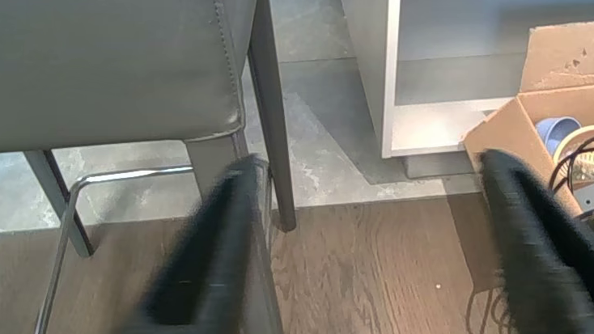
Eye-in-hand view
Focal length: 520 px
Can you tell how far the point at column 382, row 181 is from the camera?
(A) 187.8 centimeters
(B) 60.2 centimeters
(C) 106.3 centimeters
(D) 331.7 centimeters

C

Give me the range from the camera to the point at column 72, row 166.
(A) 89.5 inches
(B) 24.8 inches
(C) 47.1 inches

C

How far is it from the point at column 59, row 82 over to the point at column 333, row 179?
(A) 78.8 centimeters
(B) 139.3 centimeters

A

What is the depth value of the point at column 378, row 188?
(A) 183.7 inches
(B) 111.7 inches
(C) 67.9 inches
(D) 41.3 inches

D

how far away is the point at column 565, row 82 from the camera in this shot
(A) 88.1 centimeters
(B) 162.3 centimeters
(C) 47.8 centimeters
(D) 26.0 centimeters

A

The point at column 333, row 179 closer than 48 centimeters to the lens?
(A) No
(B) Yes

A

